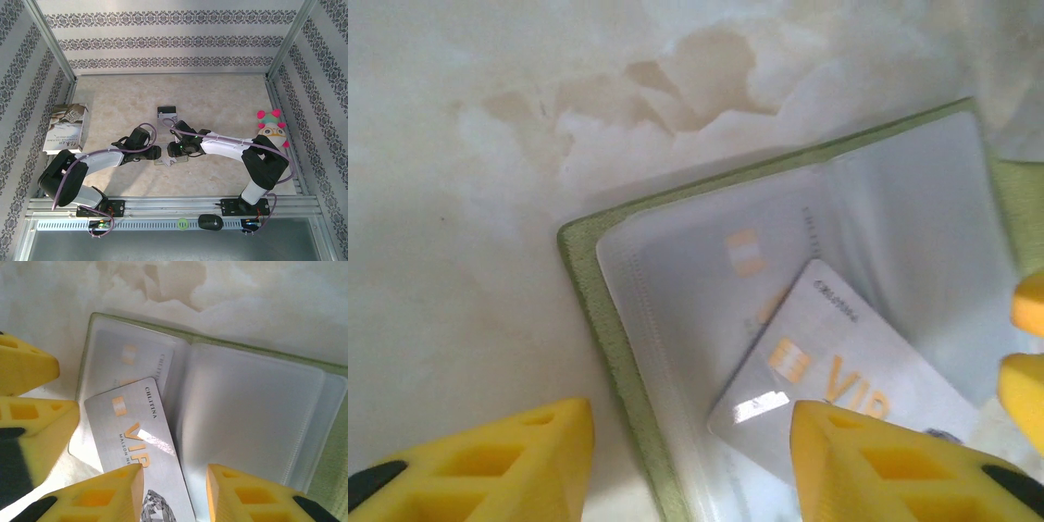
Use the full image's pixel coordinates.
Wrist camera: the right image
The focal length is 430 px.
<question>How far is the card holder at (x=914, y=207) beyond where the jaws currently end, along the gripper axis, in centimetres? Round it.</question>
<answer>7 cm</answer>
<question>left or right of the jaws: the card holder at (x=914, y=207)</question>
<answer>right</answer>
